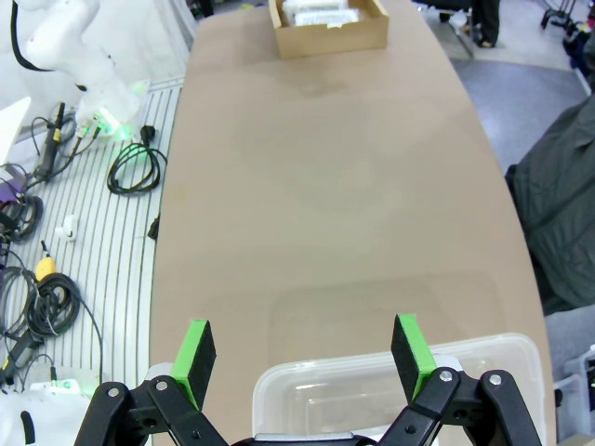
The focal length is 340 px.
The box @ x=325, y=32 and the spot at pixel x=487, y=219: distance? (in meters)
Best guess: 0.485 m.

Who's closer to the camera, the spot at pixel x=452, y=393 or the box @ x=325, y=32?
The spot at pixel x=452, y=393 is in front.

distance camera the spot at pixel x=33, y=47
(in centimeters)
I'd estimate 47.9 cm.

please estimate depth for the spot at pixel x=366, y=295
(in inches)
Looks like 18.2 in.

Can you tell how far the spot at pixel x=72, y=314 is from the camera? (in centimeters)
61.3 cm from the camera.

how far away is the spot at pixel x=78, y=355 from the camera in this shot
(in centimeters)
It's 58.5 cm away.

